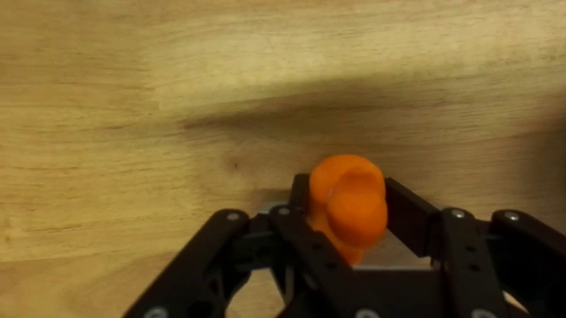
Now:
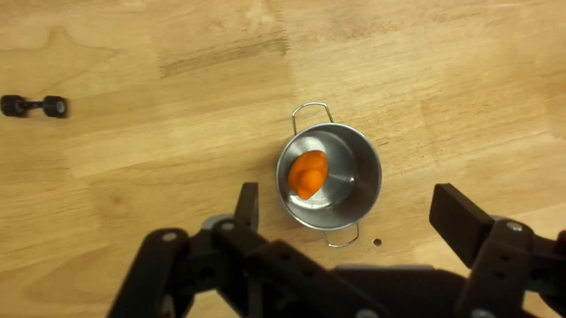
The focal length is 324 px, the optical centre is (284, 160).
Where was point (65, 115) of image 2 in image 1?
out of view
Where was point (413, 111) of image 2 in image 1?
out of view
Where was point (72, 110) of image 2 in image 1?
out of view
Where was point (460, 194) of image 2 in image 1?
on the gripper
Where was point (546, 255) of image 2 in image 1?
on the gripper
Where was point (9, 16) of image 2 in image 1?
out of view
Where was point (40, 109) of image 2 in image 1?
out of view
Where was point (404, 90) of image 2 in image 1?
out of view
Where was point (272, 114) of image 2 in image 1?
out of view
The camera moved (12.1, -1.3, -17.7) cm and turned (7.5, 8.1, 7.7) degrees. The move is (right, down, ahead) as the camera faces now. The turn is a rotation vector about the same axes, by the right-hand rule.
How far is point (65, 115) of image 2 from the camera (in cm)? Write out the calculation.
In image 1: out of view, so can't triangulate
Depth ≈ 32.4 cm
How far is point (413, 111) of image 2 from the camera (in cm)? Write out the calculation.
In image 1: out of view, so can't triangulate
Depth ≈ 35.5 cm
